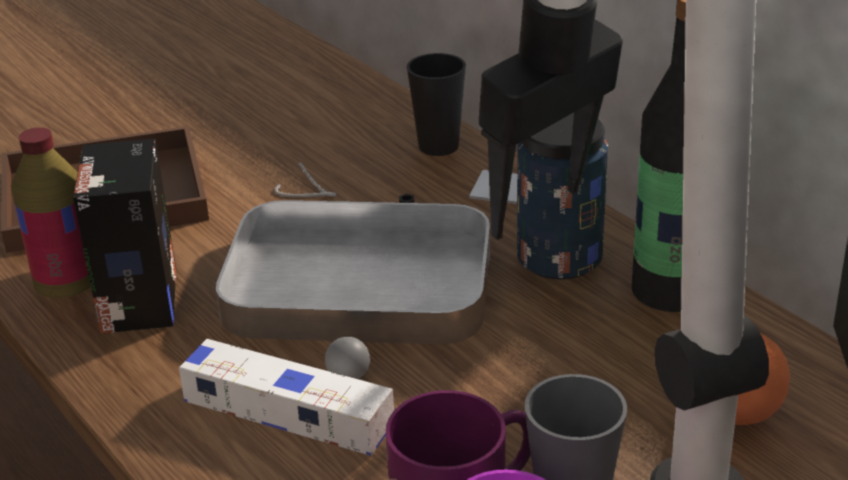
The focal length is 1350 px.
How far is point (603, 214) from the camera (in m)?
1.310
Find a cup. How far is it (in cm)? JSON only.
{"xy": [437, 101], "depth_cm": 149.4}
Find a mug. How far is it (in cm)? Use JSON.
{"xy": [450, 437], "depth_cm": 105.9}
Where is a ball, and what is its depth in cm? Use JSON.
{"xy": [347, 357], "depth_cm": 117.8}
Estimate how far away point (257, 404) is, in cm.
114.7
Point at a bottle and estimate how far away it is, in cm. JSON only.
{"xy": [49, 217], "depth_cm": 127.8}
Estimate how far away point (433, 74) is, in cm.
153.9
